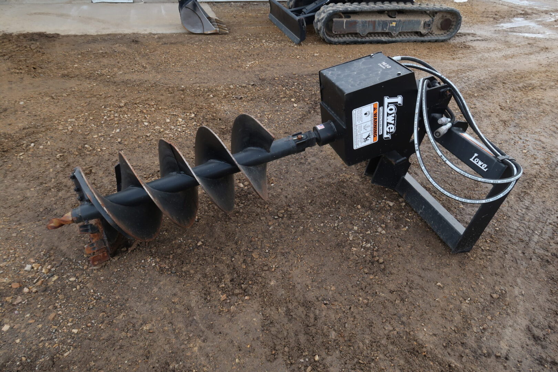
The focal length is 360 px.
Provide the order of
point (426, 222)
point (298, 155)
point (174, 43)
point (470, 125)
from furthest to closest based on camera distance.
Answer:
point (174, 43)
point (298, 155)
point (426, 222)
point (470, 125)

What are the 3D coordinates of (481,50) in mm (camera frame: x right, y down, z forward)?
(3983, -2675, 7000)

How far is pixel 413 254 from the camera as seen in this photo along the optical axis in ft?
9.61

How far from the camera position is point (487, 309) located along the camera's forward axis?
2549 millimetres

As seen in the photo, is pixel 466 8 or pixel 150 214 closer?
pixel 150 214

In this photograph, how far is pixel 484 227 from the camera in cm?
278

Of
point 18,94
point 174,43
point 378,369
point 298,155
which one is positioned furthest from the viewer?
point 174,43

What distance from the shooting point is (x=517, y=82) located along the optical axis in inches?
225

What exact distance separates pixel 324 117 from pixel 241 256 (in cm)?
133

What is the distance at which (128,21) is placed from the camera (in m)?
7.48

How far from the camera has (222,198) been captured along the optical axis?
2793 millimetres

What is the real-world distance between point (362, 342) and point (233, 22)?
25.1 feet

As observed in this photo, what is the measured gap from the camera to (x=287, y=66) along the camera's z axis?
19.6 feet

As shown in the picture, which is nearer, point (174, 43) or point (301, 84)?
point (301, 84)

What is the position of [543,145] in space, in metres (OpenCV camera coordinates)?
(3.23, -0.50, 4.35)

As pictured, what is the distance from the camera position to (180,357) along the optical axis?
2.25m

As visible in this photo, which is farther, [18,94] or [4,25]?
[4,25]

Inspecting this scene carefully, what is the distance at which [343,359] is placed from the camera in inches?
88.7

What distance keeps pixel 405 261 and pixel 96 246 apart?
94.9 inches

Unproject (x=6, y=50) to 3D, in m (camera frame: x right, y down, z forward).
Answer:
(-4.49, -2.23, 5.86)

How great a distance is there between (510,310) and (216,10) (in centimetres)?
876

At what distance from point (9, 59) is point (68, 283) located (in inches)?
192

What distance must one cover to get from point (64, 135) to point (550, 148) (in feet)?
18.9
